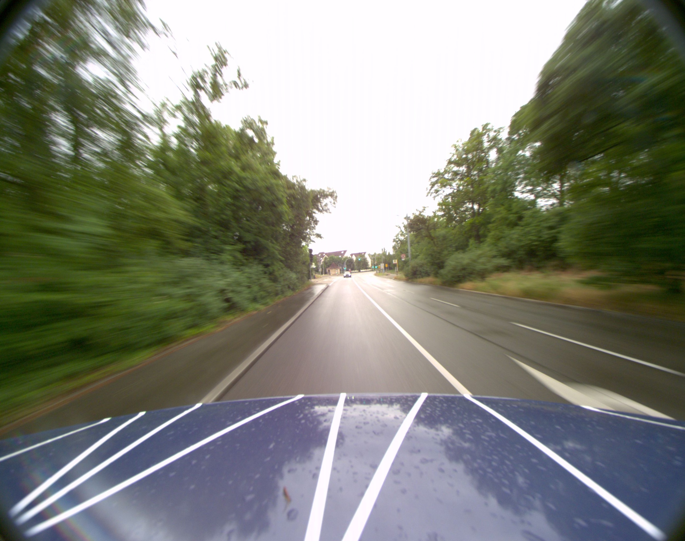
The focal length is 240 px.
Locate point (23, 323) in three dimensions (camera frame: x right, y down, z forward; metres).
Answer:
(-4.34, 0.68, 3.26)

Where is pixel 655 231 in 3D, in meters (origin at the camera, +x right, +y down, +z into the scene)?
(8.06, -1.07, 6.22)

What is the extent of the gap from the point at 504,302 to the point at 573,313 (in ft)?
10.9

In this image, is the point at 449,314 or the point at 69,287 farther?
the point at 449,314

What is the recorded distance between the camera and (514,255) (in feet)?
69.7

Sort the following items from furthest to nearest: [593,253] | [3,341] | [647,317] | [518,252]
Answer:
1. [518,252]
2. [593,253]
3. [647,317]
4. [3,341]

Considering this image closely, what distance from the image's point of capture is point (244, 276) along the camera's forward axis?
10278mm

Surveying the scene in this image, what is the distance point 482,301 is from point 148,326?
1234 centimetres

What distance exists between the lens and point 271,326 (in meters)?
7.26

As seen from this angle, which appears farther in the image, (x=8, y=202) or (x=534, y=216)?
(x=534, y=216)

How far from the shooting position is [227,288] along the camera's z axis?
8.36 m

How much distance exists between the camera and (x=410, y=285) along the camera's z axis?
23.3 meters

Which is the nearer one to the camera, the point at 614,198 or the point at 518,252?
the point at 614,198

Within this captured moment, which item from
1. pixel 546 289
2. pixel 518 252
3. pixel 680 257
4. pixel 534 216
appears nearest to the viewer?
pixel 680 257

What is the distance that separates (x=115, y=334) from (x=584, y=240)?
38.3ft

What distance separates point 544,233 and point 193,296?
855 inches

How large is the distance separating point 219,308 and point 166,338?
2.49 meters

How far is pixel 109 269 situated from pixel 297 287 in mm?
13852

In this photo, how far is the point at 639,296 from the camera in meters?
7.60

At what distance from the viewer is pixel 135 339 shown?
428cm

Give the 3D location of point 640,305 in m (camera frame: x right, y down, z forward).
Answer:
(8.37, 0.90, 6.79)

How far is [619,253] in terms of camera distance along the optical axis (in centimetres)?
650

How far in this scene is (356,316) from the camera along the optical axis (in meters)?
8.81
